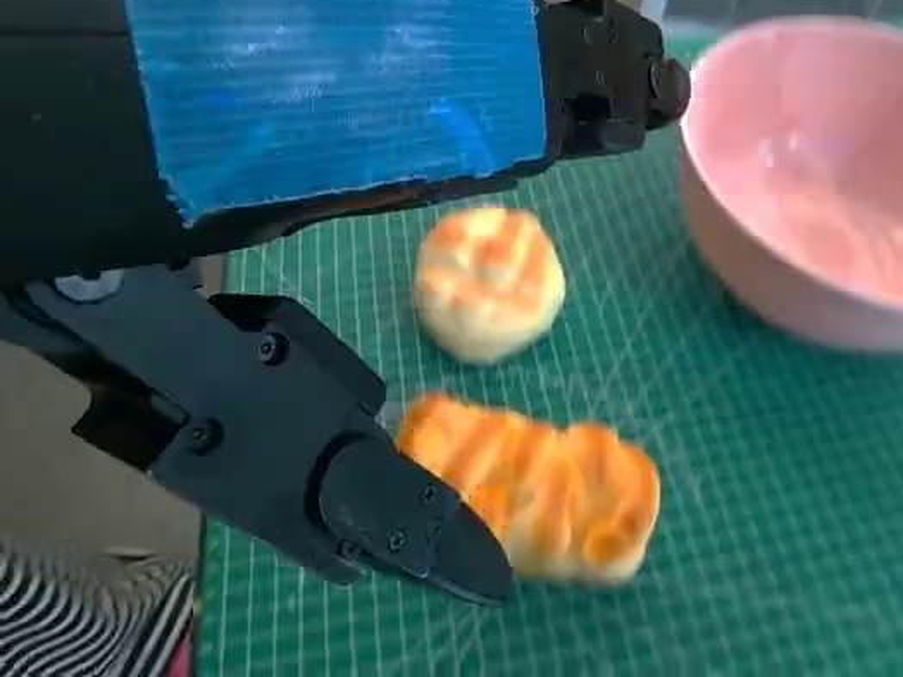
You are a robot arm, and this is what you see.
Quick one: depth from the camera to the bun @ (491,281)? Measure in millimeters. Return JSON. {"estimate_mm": 323}
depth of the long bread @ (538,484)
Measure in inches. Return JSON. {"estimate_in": 10.3}
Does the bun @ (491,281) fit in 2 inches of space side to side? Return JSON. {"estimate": false}
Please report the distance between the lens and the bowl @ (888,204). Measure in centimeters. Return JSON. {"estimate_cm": 40.2}
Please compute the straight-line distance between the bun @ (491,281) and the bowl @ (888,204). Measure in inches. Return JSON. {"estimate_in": 9.7}
